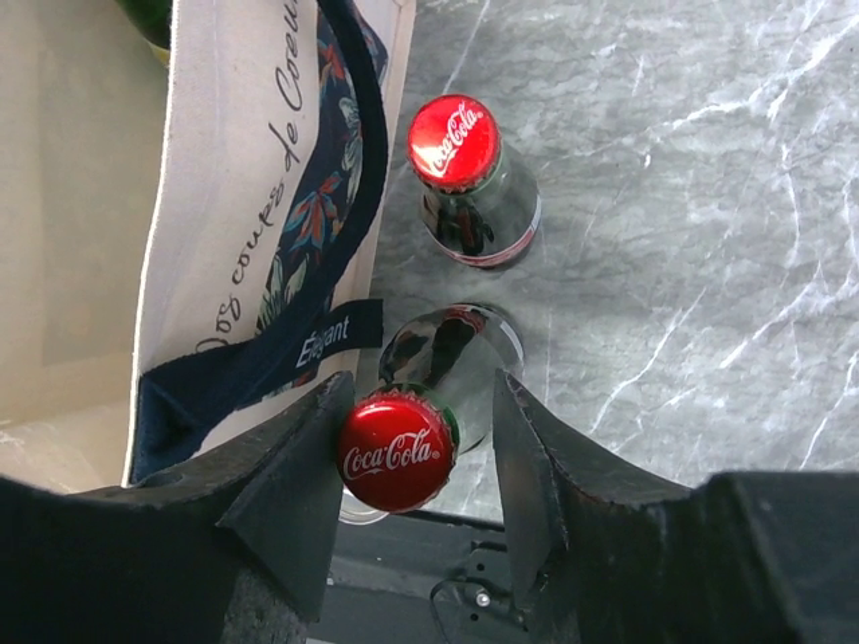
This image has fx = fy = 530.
The axial distance from the jaws to the bottle at <487, 218> is 8.0 cm.
To be in line with the bag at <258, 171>, the fingertips should slide 6.6 cm left.
For the fingers to line up with the bottle at <487, 218>, the hand should shift 2.3 cm right.
Measured from the camera, the bag is 20.5 cm away.
